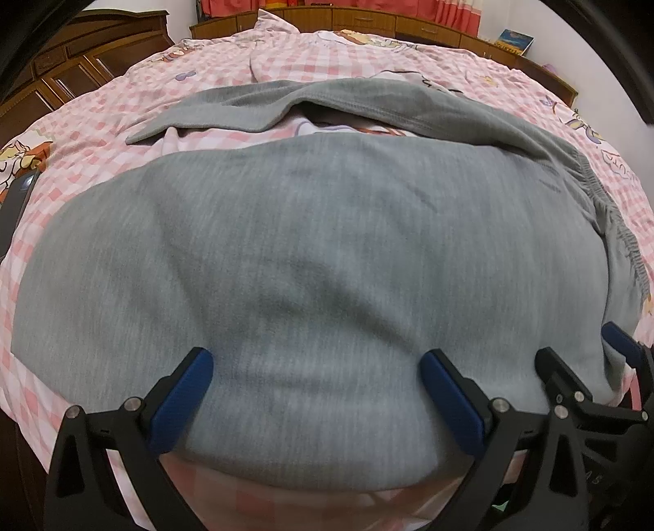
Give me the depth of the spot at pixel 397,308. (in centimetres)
Approximately 9.9 cm.
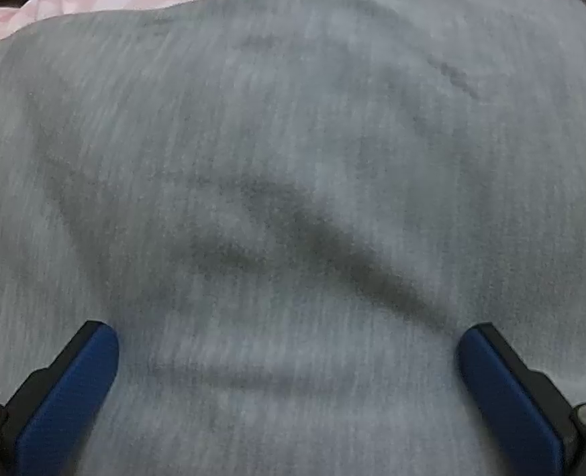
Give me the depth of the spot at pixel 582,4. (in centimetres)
Approximately 13.2 cm.
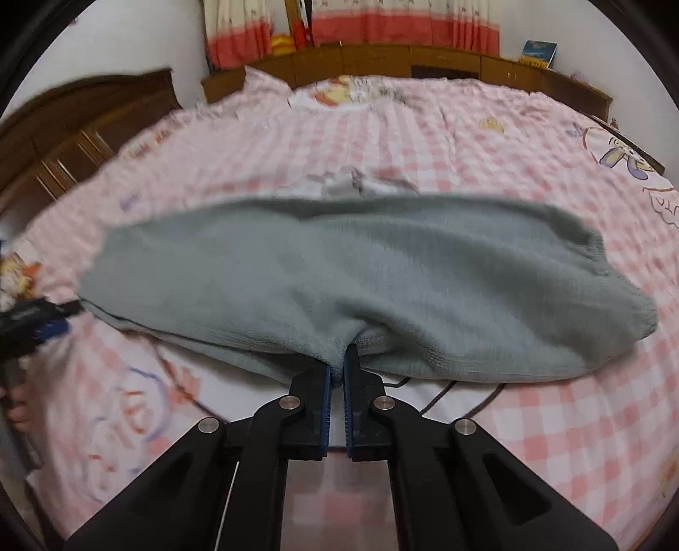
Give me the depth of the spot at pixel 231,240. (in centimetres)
Approximately 23.4 cm.
